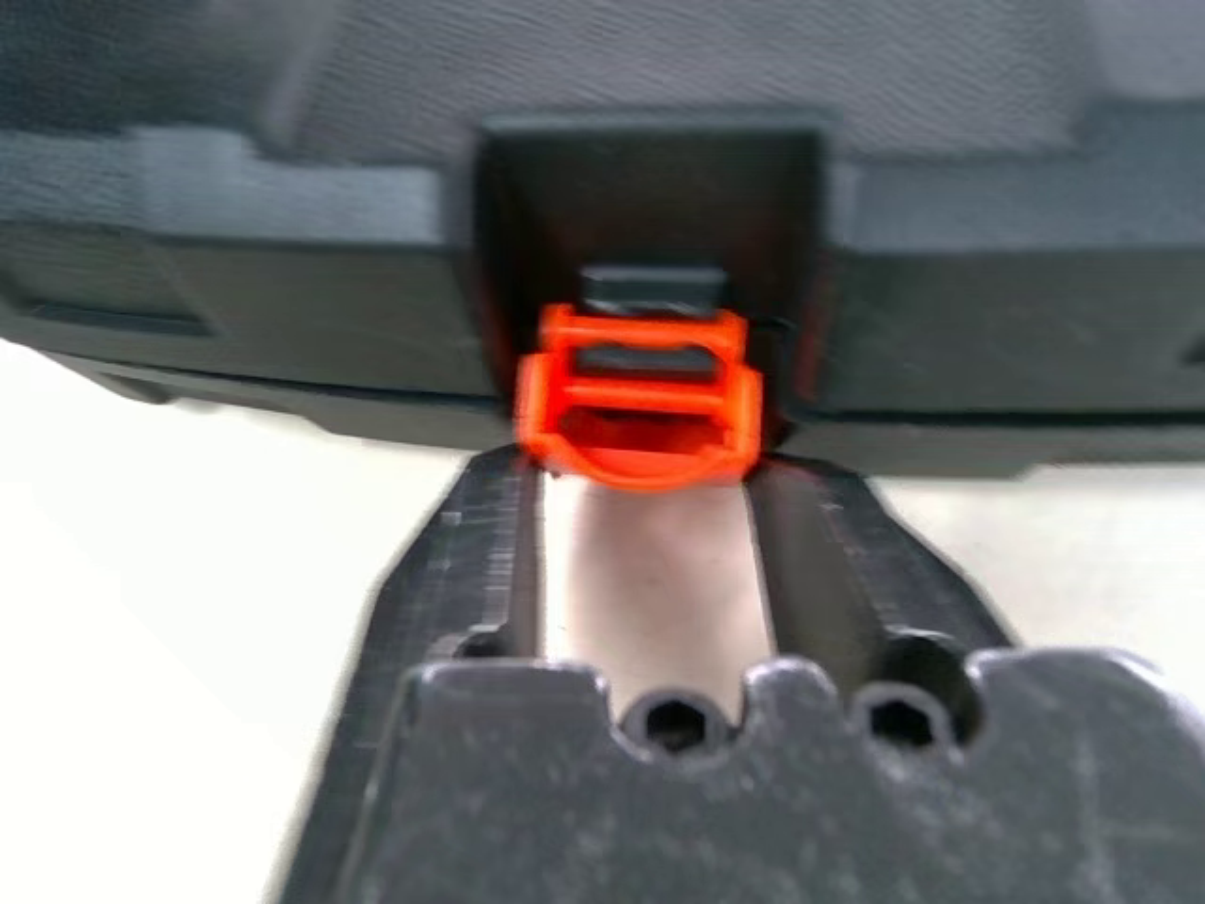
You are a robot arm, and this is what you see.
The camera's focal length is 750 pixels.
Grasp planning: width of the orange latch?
2.9cm
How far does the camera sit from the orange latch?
9.5cm
